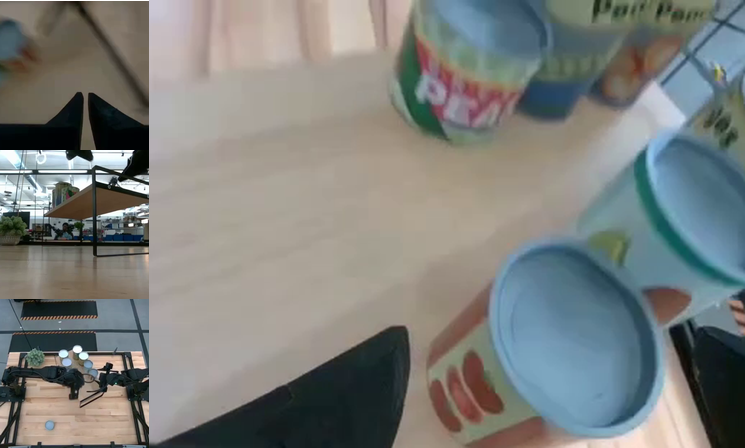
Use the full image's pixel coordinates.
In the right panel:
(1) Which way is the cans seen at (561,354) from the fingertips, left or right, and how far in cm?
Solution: right 0.4 cm
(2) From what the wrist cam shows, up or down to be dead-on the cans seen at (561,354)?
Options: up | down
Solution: down
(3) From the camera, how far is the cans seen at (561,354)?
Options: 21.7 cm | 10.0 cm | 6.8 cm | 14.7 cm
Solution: 14.7 cm
